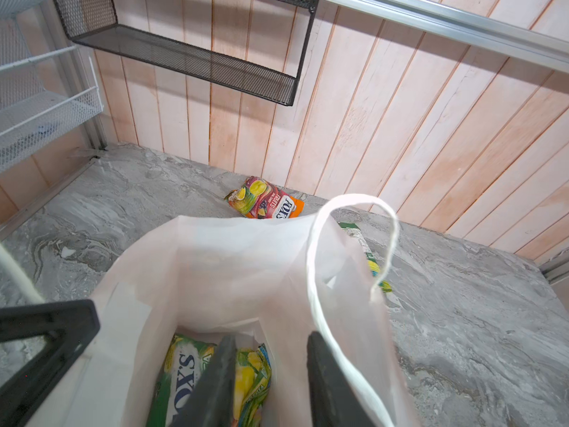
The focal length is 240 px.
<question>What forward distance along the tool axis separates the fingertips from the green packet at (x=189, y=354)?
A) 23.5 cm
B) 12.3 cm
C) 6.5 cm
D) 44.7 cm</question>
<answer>B)</answer>
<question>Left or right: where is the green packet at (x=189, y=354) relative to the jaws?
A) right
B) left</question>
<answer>B)</answer>
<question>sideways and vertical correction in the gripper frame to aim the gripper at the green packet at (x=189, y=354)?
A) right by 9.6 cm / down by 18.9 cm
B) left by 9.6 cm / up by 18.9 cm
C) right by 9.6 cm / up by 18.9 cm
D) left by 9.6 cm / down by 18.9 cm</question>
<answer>D)</answer>
